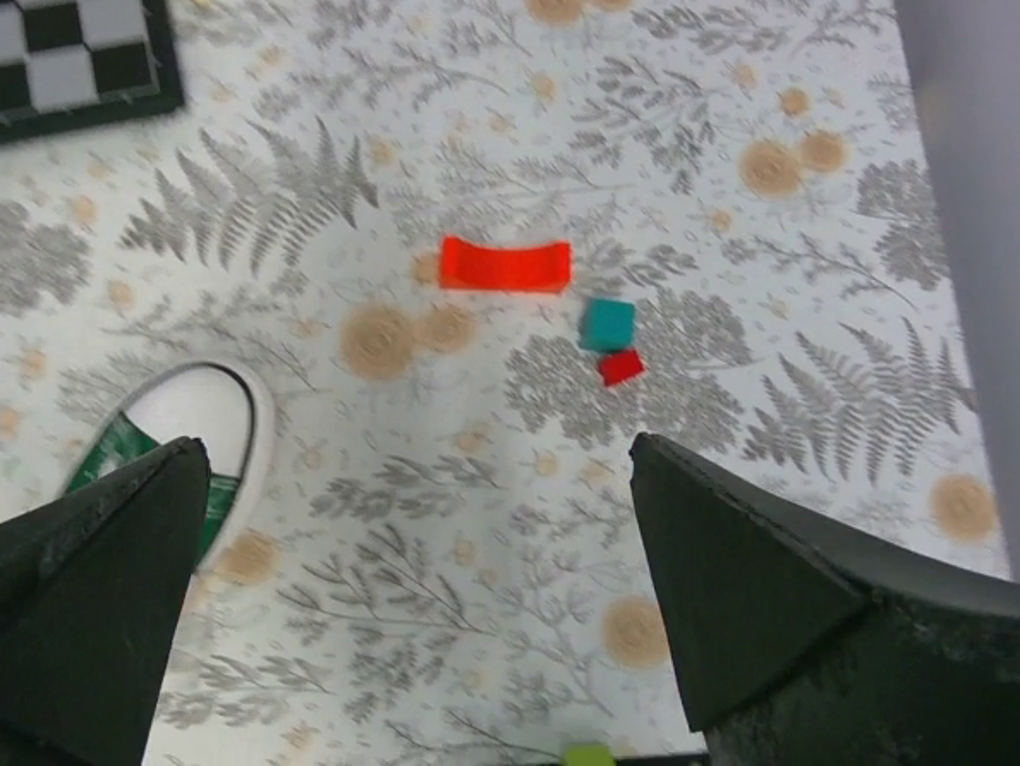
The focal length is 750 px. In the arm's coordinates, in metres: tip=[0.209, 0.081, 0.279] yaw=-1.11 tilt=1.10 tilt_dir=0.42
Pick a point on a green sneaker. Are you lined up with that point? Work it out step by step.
Green sneaker: pixel (208, 401)
Going straight down, the gripper lands at: (386, 503)
Error right in the image ≈ -0.093 m
Error up in the image ≈ 0.051 m
Image right, in the arm's axes = (cos(yaw), sin(yaw)) = (cos(-1.11), sin(-1.11)) = (0.445, -0.896)
Image up, in the arm's axes = (-sin(yaw), cos(yaw)) = (0.896, 0.445)
Move = error right * image right + error up * image up = -0.093 * (0.445, -0.896) + 0.051 * (0.896, 0.445) = (0.004, 0.106) m
Target = tip + move = (0.209, 0.081) + (0.004, 0.106) = (0.213, 0.187) m
Distance to move = sqrt(0.004^2 + 0.106^2) = 0.106 m
Lined up (within 0.02 m)? 0.106 >= 0.02, so no
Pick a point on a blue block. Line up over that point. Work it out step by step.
Blue block: pixel (608, 328)
Going straight down, the gripper lands at: (386, 503)
Error right in the image ≈ 0.126 m
Error up in the image ≈ 0.098 m
Image right, in the arm's axes = (cos(yaw), sin(yaw)) = (cos(-1.11), sin(-1.11)) = (0.445, -0.896)
Image up, in the arm's axes = (-sin(yaw), cos(yaw)) = (0.896, 0.445)
Move = error right * image right + error up * image up = 0.126 * (0.445, -0.896) + 0.098 * (0.896, 0.445) = (0.144, -0.069) m
Target = tip + move = (0.209, 0.081) + (0.144, -0.069) = (0.353, 0.012) m
Distance to move = sqrt(0.144^2 + (-0.069)^2) = 0.160 m
Lined up already (within 0.02 m)? 0.160 >= 0.02, so no
